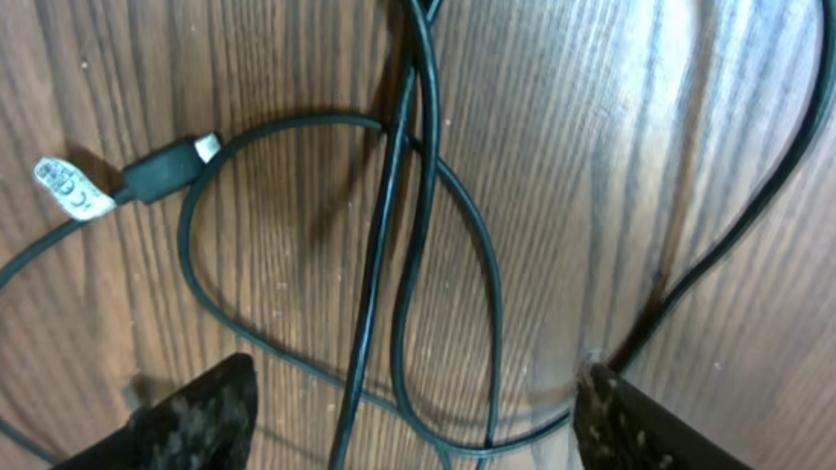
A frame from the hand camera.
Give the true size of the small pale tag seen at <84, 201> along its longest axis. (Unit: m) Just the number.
0.021
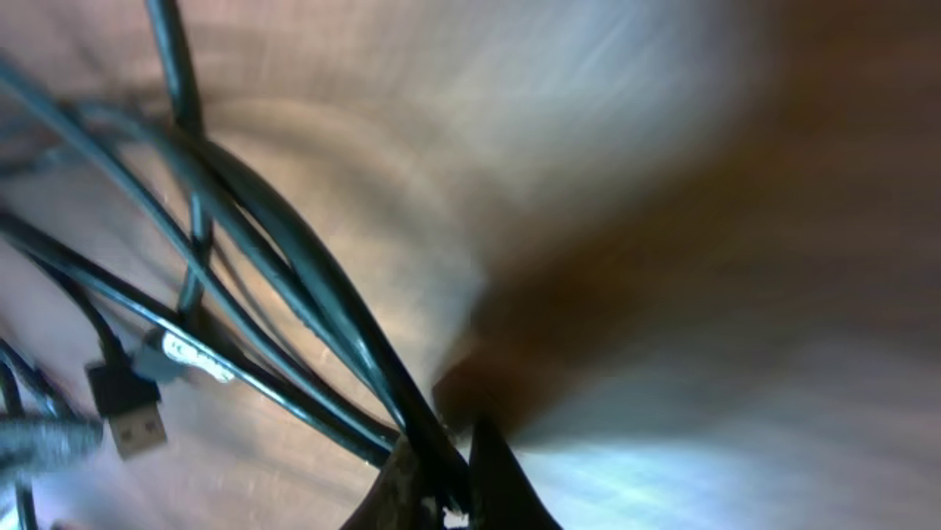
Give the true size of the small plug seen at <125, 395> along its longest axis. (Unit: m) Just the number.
0.026
